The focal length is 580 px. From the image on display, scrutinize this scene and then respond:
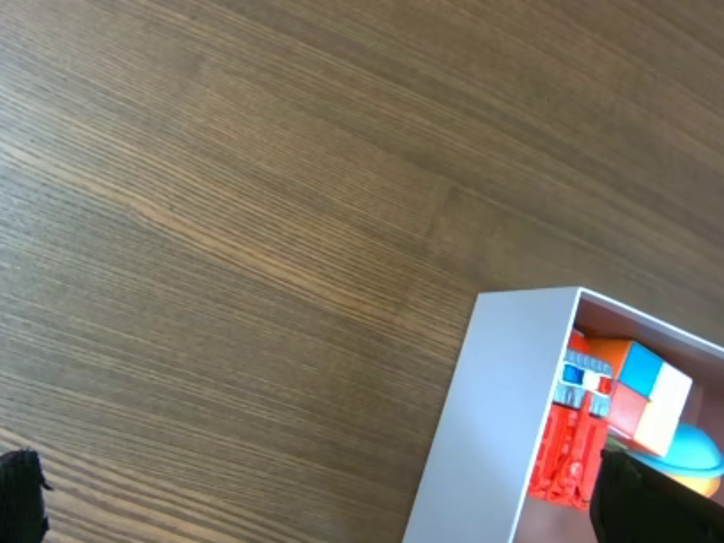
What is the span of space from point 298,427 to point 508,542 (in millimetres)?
123

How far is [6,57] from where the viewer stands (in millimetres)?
282

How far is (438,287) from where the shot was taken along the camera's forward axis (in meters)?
0.35

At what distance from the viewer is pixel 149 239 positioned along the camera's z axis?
0.977 ft

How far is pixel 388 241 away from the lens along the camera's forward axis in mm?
342

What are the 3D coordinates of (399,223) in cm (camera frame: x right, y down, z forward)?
(2.1, -2.8, 34.5)

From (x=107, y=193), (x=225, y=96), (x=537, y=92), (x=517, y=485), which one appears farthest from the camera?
(x=537, y=92)

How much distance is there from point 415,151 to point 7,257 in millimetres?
232

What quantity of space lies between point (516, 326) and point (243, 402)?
0.15 metres

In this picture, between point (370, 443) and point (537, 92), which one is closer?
point (370, 443)

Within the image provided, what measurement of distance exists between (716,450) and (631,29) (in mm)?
283

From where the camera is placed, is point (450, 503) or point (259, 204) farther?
point (259, 204)

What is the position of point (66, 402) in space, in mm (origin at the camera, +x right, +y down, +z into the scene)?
(-149, 66, 278)

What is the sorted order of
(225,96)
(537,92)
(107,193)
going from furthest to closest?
1. (537,92)
2. (225,96)
3. (107,193)

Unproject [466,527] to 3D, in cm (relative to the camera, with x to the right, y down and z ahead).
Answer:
(5.0, 12.3, 27.8)

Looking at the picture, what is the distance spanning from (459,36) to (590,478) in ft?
0.88

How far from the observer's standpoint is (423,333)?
1.132 feet

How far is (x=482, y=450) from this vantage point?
29.1cm

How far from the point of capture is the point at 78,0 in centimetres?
29.6

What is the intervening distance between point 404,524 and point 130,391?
0.17 meters

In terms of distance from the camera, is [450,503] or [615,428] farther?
[615,428]

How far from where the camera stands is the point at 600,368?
0.981 ft

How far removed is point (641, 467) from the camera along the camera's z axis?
0.09 meters
